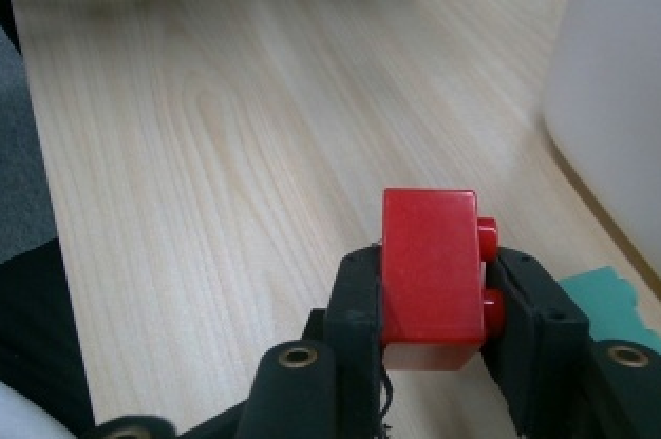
Do you know how wide the red block is in centimetres?
2.0 cm or so.
Camera distance of the red block in centimetres?
About 9.5 cm.
